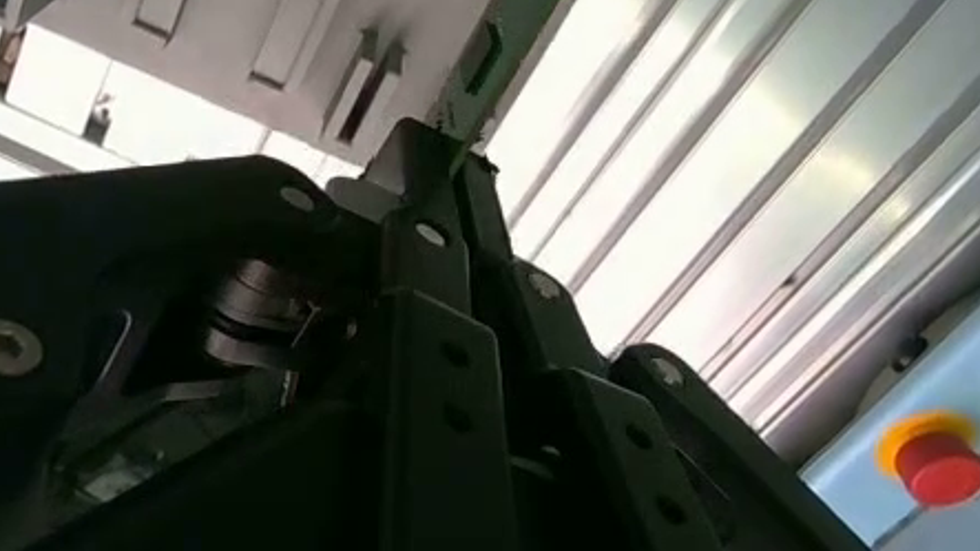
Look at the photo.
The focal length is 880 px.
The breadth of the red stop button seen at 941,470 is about 1.1 inches.
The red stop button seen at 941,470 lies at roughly 13.1 inches from the camera.
